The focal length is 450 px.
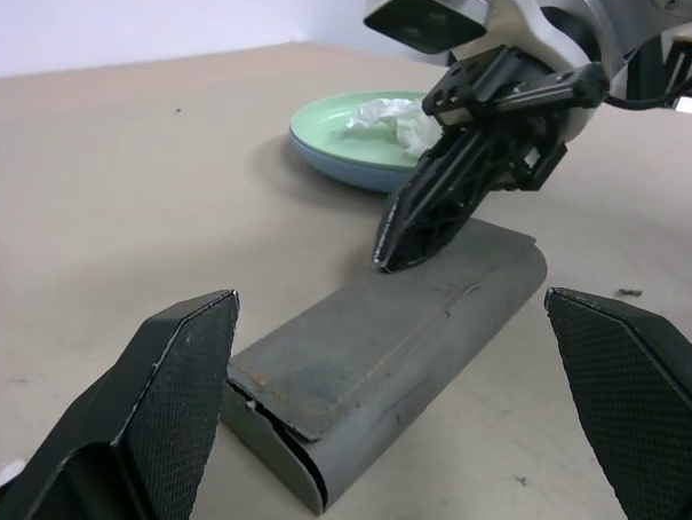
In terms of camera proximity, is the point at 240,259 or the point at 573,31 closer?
the point at 573,31

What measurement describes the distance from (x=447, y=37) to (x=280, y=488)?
183 millimetres

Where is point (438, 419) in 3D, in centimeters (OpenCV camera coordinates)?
(3.4, 5.9, 16.4)

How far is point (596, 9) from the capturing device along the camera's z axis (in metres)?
0.198

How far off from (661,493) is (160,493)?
7.3 centimetres

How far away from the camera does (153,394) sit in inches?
2.53

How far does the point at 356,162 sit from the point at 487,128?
4.77 inches

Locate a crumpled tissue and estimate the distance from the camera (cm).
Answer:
[394,113], 37.3 cm

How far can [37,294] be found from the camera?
21.9 cm

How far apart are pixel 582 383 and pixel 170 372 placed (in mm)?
76

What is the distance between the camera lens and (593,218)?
30.7 centimetres

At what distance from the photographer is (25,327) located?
200mm

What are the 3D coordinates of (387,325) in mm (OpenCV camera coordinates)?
(15, 23, 158)

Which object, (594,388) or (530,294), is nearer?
(594,388)

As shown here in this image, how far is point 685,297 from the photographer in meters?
0.235

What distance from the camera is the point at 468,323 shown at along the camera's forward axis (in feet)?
0.559

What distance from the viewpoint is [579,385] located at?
0.287 ft

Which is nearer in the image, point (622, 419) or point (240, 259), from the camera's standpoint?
point (622, 419)
